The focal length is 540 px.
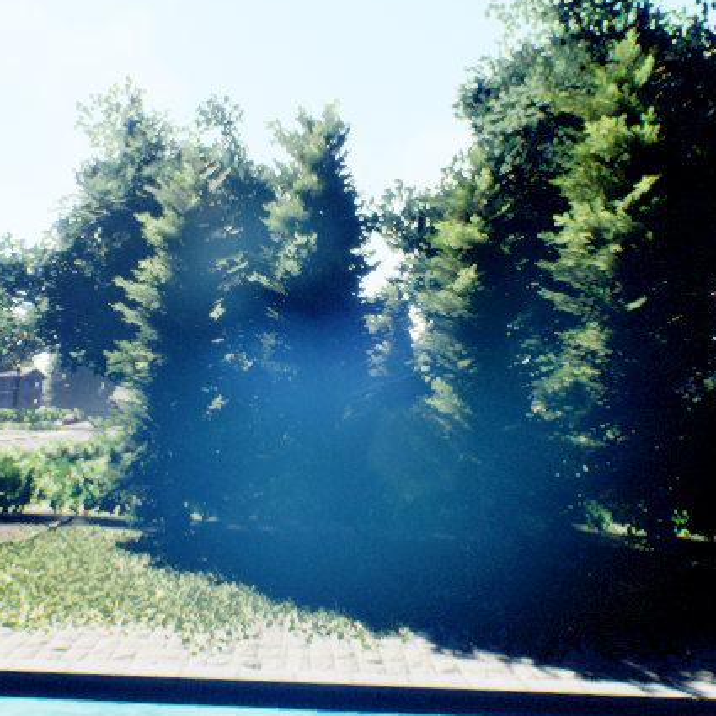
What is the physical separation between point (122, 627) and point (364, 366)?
9.52 m

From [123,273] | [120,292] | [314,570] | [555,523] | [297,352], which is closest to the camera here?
[314,570]

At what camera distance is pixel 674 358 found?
17181mm

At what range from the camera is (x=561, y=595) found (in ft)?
42.6

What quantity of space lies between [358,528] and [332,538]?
1.74m

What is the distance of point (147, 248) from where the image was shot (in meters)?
29.6

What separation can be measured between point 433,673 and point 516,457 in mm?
8378

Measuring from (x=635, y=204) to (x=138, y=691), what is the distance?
17.8 m

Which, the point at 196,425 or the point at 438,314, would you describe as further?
the point at 438,314

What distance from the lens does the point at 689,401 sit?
19000mm

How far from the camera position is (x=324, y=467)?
1571 cm

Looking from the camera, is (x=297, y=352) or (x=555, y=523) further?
(x=555, y=523)

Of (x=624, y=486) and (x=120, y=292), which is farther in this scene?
(x=120, y=292)

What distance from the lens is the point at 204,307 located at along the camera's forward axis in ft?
54.3

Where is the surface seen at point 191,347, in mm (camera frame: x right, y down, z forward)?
(-5368, -365, 16744)

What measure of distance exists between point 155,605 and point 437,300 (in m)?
11.5

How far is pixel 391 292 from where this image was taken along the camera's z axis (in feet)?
218

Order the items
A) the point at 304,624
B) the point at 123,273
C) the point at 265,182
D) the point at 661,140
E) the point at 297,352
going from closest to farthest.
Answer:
the point at 304,624, the point at 297,352, the point at 661,140, the point at 123,273, the point at 265,182

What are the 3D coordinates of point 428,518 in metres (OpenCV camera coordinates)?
(2.33, 5.48, 20.14)

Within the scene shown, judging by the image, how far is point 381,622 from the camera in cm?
1081

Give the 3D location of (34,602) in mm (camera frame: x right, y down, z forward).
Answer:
(-6266, 4674, 10248)

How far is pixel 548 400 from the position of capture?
17574mm

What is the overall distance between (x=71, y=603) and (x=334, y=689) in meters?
5.45
